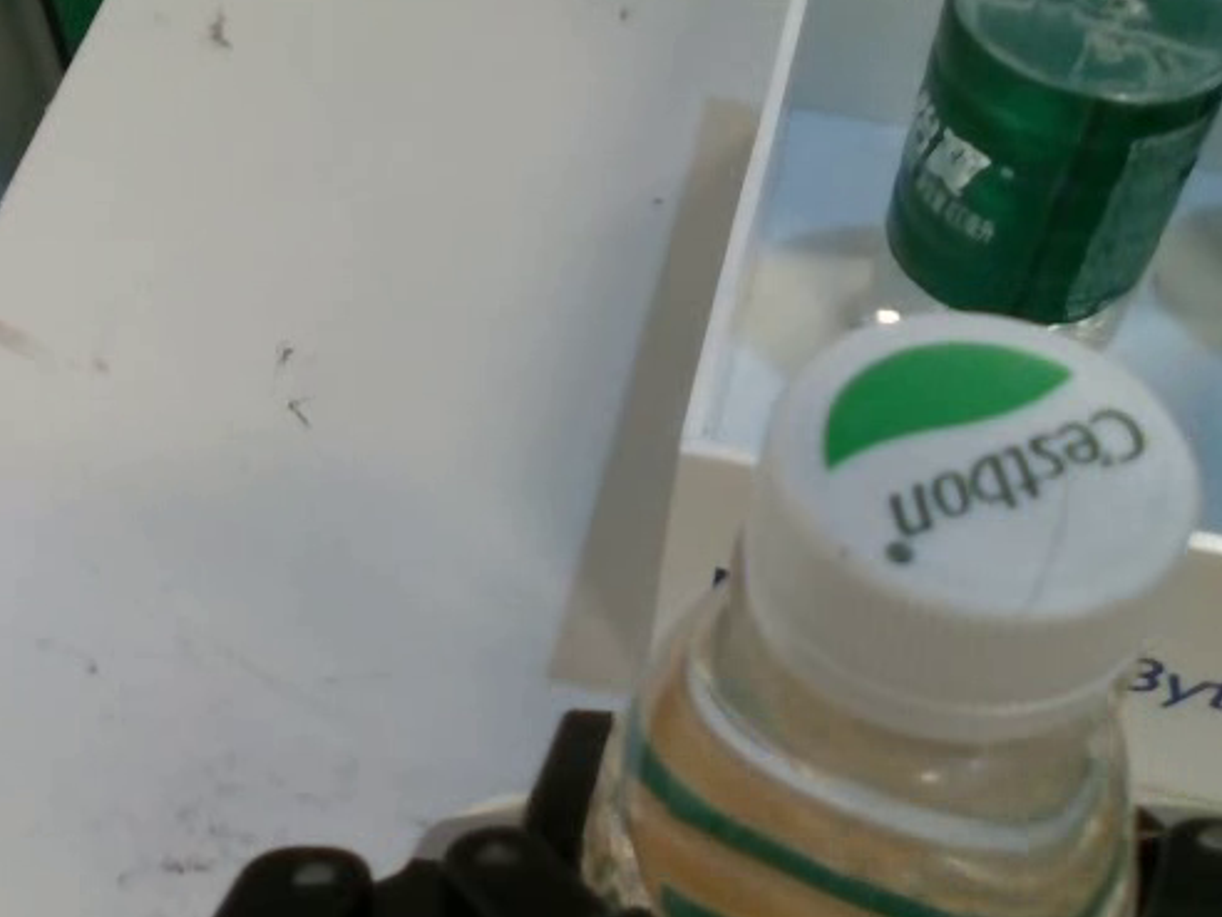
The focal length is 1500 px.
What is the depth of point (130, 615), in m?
0.348
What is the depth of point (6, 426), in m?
0.384
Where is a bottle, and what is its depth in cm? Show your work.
Position in the image: (1089, 48)
Opposite edges: (928, 76), (1199, 150)
Span in the image = √((1199 - 928)² + (150 - 76)²) = 281 px
Actual span ≈ 5.9 cm
Distance from the camera = focal length × actual span / span in the image = 1500 × 5.9 / 281 = 31.5 cm
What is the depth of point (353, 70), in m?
0.474
